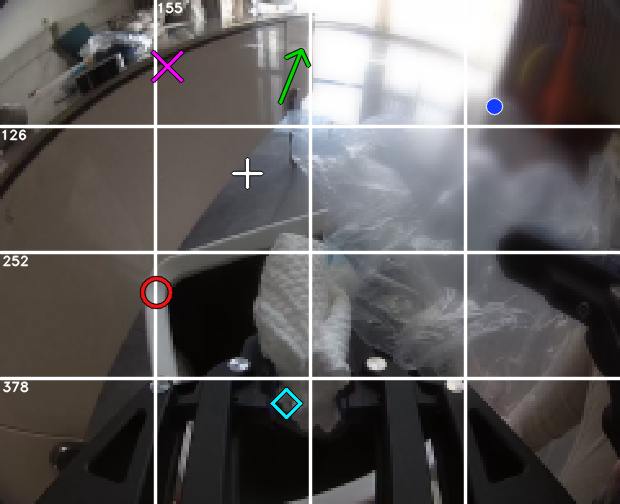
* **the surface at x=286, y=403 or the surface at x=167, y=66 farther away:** surface at x=167, y=66
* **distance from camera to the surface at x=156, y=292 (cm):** 15.8
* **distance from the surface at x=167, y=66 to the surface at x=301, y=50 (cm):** 40.2
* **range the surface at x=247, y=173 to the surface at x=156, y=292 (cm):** 56.6
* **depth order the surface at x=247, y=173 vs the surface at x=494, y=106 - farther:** surface at x=494, y=106
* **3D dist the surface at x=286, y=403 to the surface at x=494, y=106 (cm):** 213.2
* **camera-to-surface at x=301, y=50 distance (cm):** 46.1
